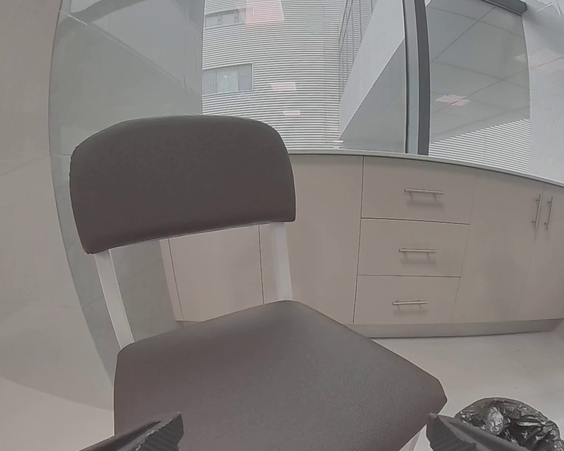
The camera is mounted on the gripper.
(1) What's the camera depth reading for the spot at pixel (413, 279) in millimetres? No need to be exact.
Solution: approx. 961 millimeters
(2) What's the camera depth reading for the spot at pixel (186, 416) in millimetres? No need to be exact.
Solution: approx. 221 millimeters
(3) What's the camera depth reading for the spot at pixel (510, 230) in millimetres? No need to be exact.
Solution: approx. 876 millimeters
